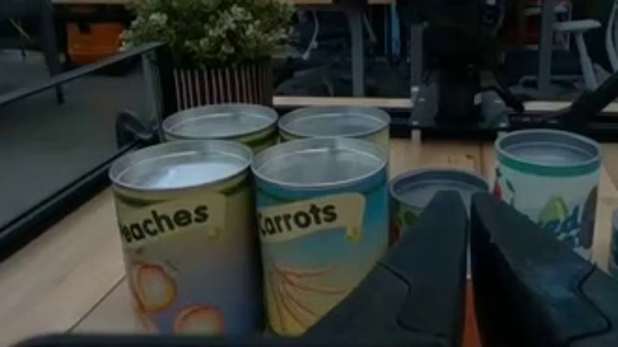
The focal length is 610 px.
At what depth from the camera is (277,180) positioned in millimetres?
294

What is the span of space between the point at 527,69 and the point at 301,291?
9.145ft

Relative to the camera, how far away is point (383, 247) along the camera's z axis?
31.0 cm

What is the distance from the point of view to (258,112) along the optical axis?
0.400 m

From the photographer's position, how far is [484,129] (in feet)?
2.398

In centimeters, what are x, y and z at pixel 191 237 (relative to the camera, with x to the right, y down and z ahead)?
(-5.3, 3.0, 30.2)

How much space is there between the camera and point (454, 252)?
7.9 centimetres

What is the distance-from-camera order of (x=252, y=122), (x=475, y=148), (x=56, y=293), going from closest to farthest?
(x=252, y=122) → (x=56, y=293) → (x=475, y=148)

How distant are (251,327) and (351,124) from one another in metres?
0.131

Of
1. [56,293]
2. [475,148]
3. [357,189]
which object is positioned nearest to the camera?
[357,189]

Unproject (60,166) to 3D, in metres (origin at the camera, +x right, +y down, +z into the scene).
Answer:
(-1.171, -0.042, 3.181)

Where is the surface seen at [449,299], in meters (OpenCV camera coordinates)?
(0.016, 0.014, 0.067)

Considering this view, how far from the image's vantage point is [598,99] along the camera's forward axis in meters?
0.673

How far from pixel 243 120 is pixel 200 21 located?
0.945 ft

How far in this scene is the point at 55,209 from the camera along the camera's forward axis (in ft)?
1.995

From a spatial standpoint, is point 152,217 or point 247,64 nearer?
point 152,217

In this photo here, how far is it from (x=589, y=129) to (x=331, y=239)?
0.516 meters

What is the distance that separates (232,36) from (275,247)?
15.07 inches

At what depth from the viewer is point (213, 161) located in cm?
33.1

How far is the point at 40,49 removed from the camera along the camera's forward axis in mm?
3976

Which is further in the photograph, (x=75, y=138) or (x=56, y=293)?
(x=75, y=138)

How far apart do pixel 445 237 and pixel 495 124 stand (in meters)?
0.684

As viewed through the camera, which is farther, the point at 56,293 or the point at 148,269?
the point at 56,293
